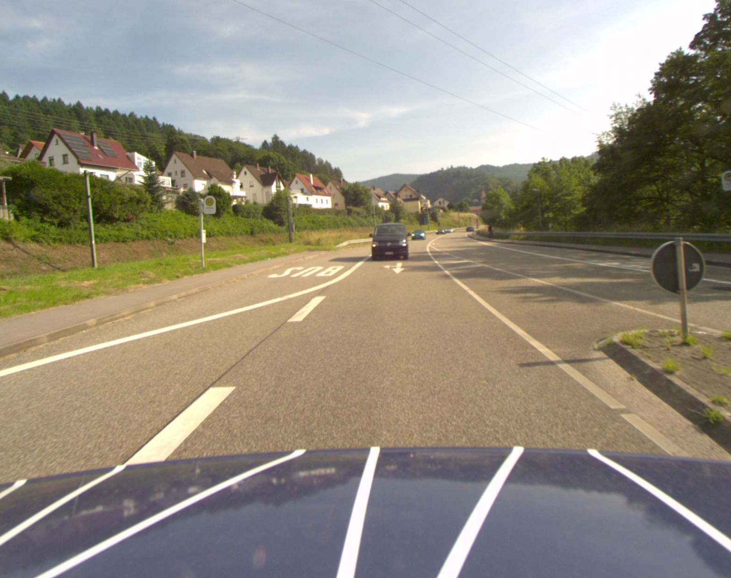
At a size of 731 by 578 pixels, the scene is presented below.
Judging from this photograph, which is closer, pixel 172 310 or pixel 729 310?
pixel 729 310

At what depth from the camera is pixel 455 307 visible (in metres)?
8.84

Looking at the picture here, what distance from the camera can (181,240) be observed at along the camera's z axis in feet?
159

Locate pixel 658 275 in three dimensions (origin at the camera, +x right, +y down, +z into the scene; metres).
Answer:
(3.31, -0.16, 4.71)

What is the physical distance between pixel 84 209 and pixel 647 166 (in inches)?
1784

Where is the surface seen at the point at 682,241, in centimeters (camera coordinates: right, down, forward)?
(1454, -220, 1891)

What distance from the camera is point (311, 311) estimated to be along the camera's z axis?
9.20 metres

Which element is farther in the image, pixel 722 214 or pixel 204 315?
pixel 722 214

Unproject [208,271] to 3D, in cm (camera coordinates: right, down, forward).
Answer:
(-646, -80, 1770)

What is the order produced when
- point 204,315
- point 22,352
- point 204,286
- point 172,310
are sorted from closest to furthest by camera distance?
point 22,352, point 204,315, point 172,310, point 204,286

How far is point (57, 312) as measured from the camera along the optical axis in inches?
384

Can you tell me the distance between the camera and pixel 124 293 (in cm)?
1218

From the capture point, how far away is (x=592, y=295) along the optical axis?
9.73 meters

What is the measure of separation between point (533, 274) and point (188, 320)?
10.9m

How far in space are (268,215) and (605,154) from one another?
55257mm

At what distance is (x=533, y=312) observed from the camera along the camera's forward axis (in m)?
8.08

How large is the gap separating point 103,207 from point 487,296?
40299 mm

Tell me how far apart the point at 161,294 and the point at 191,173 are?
70.7 metres

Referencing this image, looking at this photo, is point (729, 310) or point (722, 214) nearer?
point (729, 310)

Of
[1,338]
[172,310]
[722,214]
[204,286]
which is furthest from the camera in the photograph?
[722,214]

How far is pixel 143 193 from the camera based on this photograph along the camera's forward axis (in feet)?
145

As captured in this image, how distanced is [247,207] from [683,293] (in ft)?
221

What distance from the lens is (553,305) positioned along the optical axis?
8.68 metres
